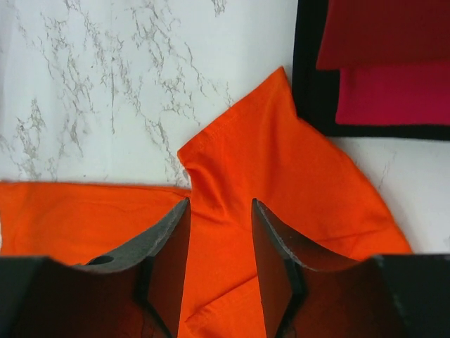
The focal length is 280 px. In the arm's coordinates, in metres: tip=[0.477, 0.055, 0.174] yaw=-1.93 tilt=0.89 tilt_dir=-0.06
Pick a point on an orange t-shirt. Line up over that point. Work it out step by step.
Orange t-shirt: at (260, 153)
Where the gripper would land: (272, 184)
Offset right in the image ≈ -0.012 m
Offset up in the image ≈ 0.034 m
Image right, in the arm's axes = (cos(yaw), sin(yaw)) = (cos(-1.93), sin(-1.93)) = (-0.352, -0.936)
Image up, in the arm's axes = (-sin(yaw), cos(yaw)) = (0.936, -0.352)
Move = offset right * image right + offset up * image up = -0.012 * (-0.352, -0.936) + 0.034 * (0.936, -0.352) = (0.036, -0.001) m
Goal = tip + move = (0.477, 0.055) + (0.036, -0.001) = (0.513, 0.054) m
Distance to move = sqrt(0.036^2 + (-0.001)^2) = 0.036 m
Lined up already (within 0.02 m)? 0.036 >= 0.02, so no
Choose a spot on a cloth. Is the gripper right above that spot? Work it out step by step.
Cloth: at (368, 32)
Where the gripper would land: (272, 184)
Offset right in the image ≈ 0.081 m
Offset up in the image ≈ 0.114 m
Image right, in the arm's axes = (cos(yaw), sin(yaw)) = (cos(-1.93), sin(-1.93)) = (-0.352, -0.936)
Image up, in the arm's axes = (-sin(yaw), cos(yaw)) = (0.936, -0.352)
Move = offset right * image right + offset up * image up = 0.081 * (-0.352, -0.936) + 0.114 * (0.936, -0.352) = (0.078, -0.116) m
Goal = tip + move = (0.477, 0.055) + (0.078, -0.116) = (0.555, -0.061) m
Distance to move = sqrt(0.078^2 + (-0.116)^2) = 0.140 m
Lined up (within 0.02 m)? 0.140 >= 0.02, so no
